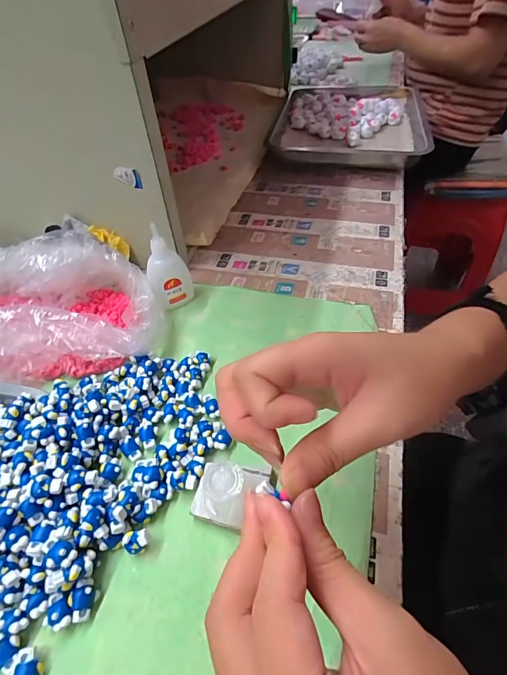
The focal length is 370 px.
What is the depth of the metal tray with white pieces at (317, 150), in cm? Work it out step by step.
Opposite edges: (269, 137), (432, 137)
True size ≈ 28.2 cm
Apparent size = 432 − 269 = 163 px
Depth = focal length × true size / apparent size = 370 × 28.2 / 163 = 64.0 cm
